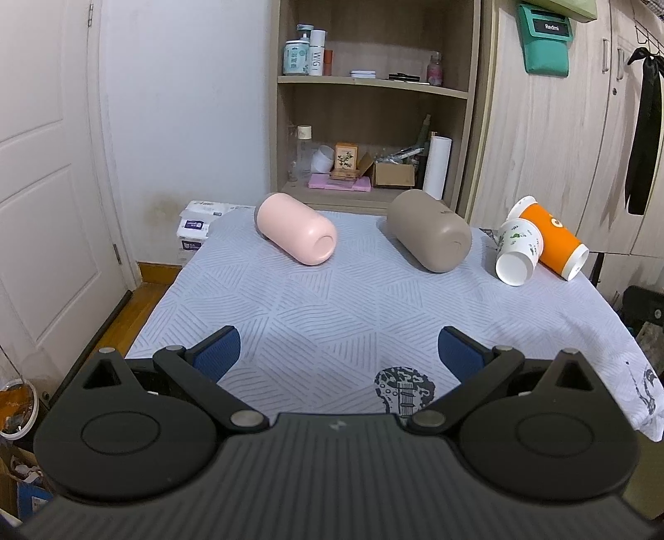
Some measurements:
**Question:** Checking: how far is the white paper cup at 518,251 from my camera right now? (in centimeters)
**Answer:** Approximately 33.8 centimeters.

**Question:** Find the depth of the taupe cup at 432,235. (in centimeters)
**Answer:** I'd estimate 34.4 centimeters.

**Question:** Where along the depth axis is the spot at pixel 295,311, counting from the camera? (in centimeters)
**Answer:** 30.1 centimeters, roughly.

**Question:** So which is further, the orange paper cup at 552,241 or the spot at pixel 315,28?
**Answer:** The spot at pixel 315,28 is the more distant one.

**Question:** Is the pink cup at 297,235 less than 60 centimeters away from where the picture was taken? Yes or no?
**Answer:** Yes.

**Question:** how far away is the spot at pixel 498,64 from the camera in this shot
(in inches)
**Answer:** Looks like 20.9 inches.

